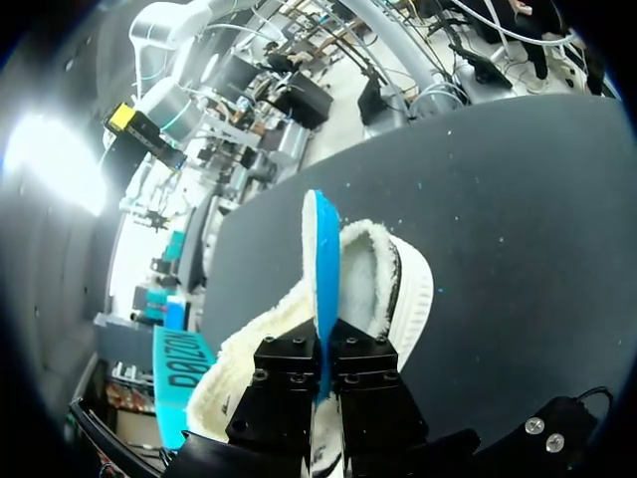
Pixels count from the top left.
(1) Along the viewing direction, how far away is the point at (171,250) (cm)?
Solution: 212.3 cm
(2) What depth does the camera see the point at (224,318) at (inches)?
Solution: 15.9 in
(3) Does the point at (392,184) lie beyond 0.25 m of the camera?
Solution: no
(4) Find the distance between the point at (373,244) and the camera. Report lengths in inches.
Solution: 5.2 in
